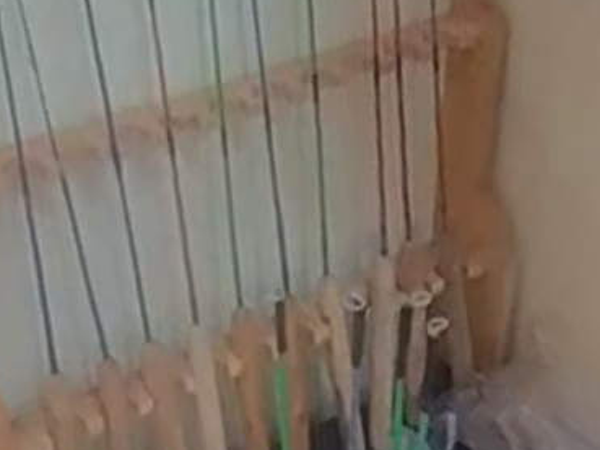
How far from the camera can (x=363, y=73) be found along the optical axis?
0.933m

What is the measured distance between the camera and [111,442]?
89.0 cm

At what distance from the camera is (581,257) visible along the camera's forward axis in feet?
3.317

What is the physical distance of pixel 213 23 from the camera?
856mm

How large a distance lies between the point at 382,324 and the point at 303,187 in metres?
0.146

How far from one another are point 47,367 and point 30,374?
0.013 m

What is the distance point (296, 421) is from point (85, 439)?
0.617ft

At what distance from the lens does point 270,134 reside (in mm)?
905

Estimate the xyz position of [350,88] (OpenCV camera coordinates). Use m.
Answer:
(0.037, -0.102, 0.931)

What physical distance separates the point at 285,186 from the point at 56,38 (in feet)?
0.740

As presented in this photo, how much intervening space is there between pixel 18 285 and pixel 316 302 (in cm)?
25.6

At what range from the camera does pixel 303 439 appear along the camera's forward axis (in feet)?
3.254

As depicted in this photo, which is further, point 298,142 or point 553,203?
point 553,203

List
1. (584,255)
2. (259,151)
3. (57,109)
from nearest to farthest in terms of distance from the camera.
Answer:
(57,109) < (259,151) < (584,255)

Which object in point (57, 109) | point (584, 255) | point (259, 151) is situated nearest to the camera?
point (57, 109)

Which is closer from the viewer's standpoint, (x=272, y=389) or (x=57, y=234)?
(x=57, y=234)

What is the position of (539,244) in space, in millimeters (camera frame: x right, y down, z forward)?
(199, 17, 1045)

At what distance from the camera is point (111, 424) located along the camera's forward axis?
0.885 metres

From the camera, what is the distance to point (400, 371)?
3.369 feet

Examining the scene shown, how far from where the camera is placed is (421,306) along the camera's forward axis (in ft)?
3.362

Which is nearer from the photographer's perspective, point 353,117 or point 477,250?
point 353,117

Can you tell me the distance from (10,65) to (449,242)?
429 millimetres

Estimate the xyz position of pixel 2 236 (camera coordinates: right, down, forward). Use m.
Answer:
(-0.197, 0.007, 0.810)
